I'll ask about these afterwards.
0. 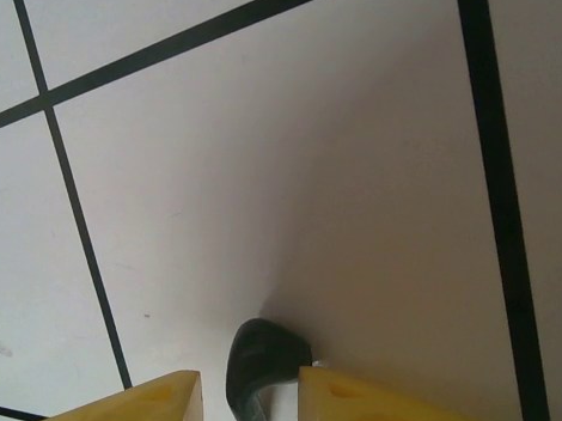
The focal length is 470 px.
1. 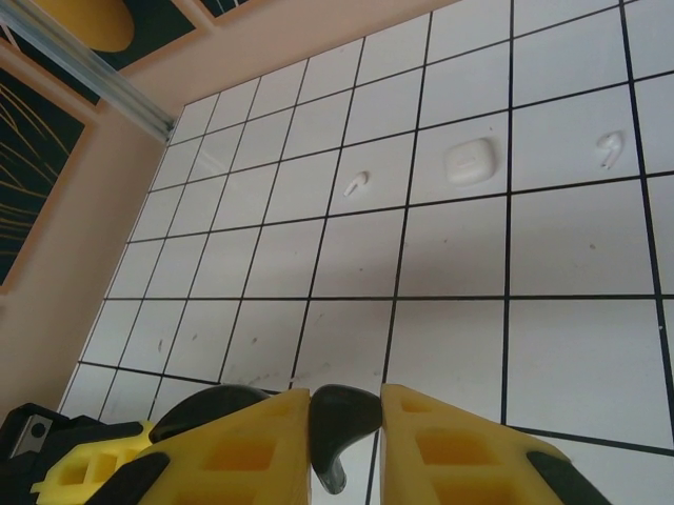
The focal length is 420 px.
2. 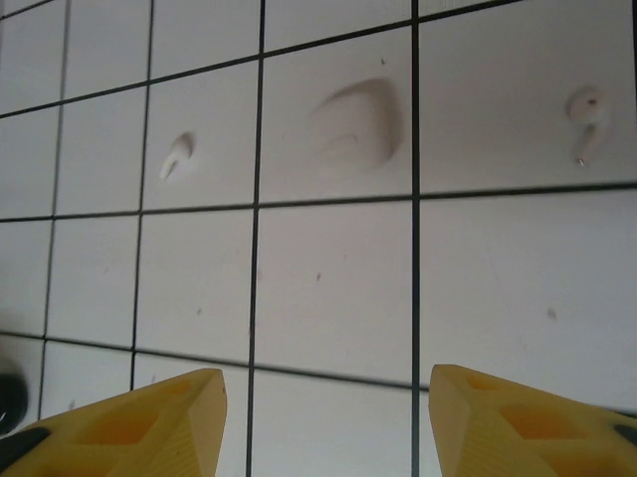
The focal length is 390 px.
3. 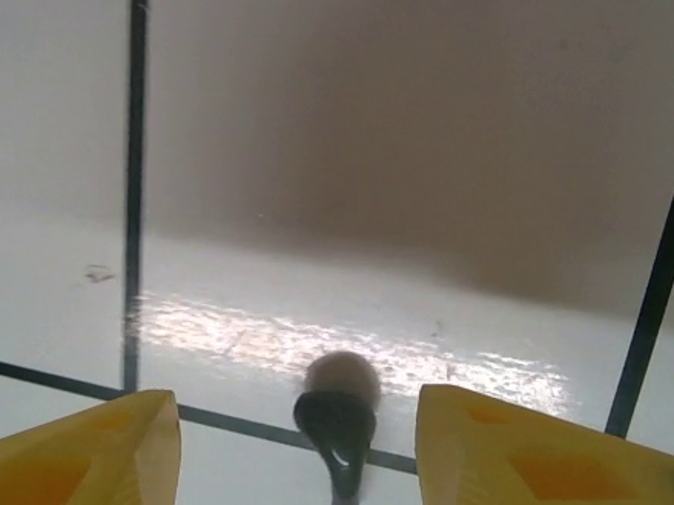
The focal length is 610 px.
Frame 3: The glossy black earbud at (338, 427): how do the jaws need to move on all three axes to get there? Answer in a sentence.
My fingers reach the glossy black earbud at (338, 427) once I move 0.9 centimeters right, 2.2 centimeters down and 1.9 centimeters forward.
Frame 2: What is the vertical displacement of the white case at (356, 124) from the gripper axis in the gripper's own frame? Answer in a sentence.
To line the gripper up with the white case at (356, 124) in its own frame, it must move 3.2 centimeters up.
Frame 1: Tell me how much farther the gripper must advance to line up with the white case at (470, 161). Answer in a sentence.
The axial distance from the jaws to the white case at (470, 161) is 31.9 centimeters.
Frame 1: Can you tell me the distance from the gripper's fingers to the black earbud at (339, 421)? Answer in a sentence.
The distance separating the black earbud at (339, 421) from the fingertips is 0.4 centimeters.
